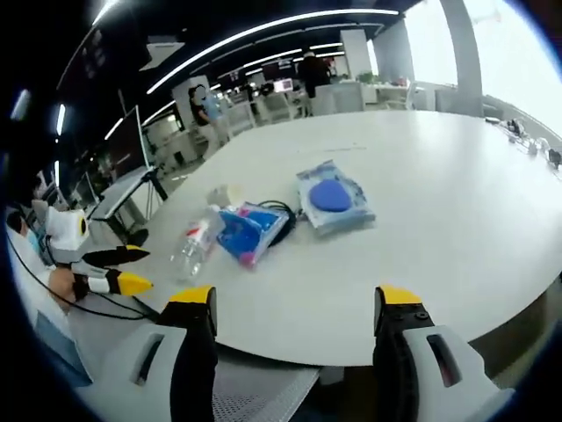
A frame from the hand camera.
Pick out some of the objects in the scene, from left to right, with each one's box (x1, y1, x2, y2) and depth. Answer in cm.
- clear plastic bottle: [170, 206, 225, 281], 28.2 cm
- blue snack packet: [217, 202, 288, 268], 30.9 cm
- office chair: [226, 101, 256, 140], 283.5 cm
- black coiled cable: [258, 200, 298, 247], 32.6 cm
- office chair: [263, 92, 294, 123], 272.9 cm
- blue disc in plastic bag: [309, 179, 352, 212], 37.6 cm
- office chair: [329, 82, 365, 113], 147.6 cm
- office chair: [385, 82, 416, 111], 207.7 cm

